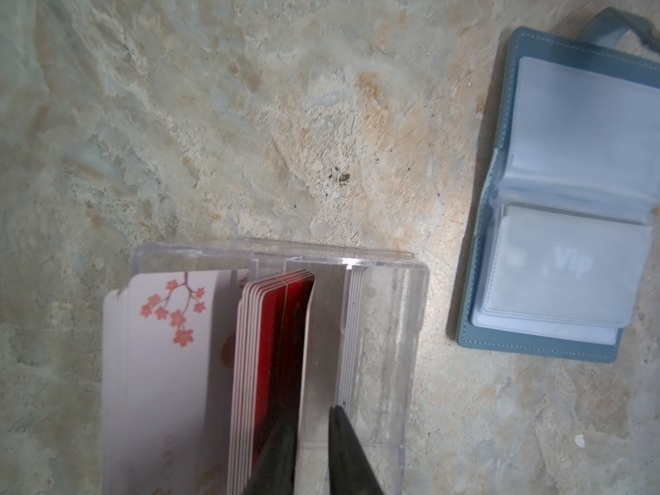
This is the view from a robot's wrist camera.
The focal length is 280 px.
[request] Scanning the camera image from right to left, does the pale blossom card near (160,342) show up later than the gripper?
[reply] yes
[request] To swap the places of the pale blossom card near (160,342) and the red card near (285,326), which way in the image must the red card near (285,326) move, right or left?
[reply] left
